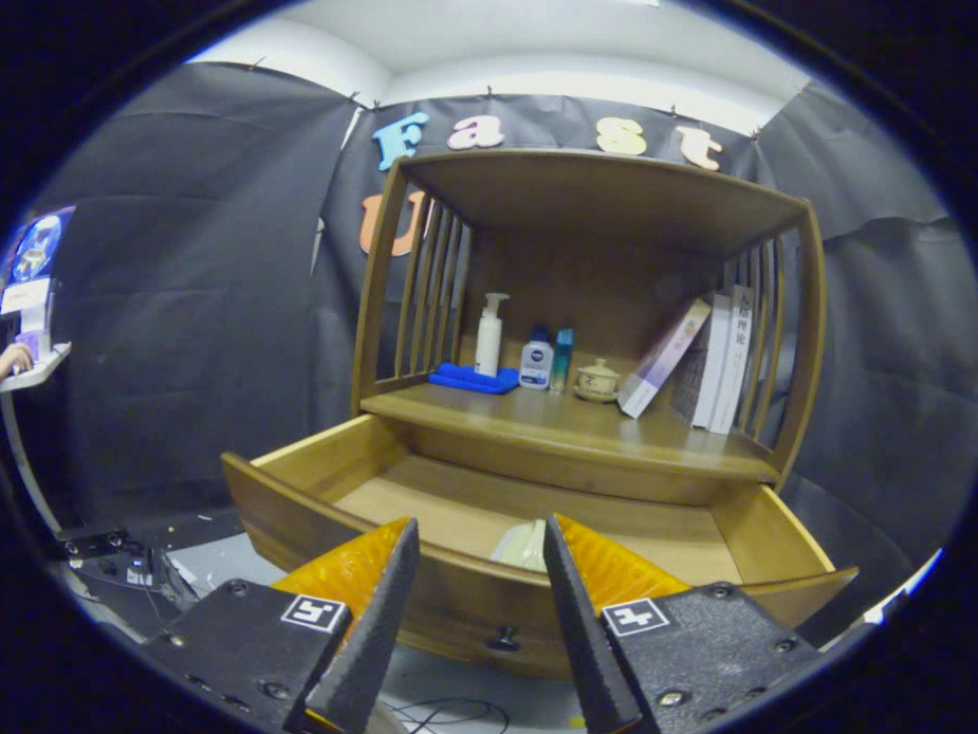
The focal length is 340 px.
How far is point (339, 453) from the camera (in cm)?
36.1
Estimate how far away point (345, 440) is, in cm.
36.9
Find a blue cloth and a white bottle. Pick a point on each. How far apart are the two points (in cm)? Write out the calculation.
Blue cloth: pixel (453, 377), depth ≈ 59.4 cm
White bottle: pixel (491, 326), depth ≈ 63.4 cm
Gap across the image ≈ 12.9 cm
Depth gap = 63.4 − 59.4 = 4.0 cm
Total distance = √(gap across the image² + depth gap²) = √(12.9² + 4.0²) = 13.5 cm
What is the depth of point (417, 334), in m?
0.535
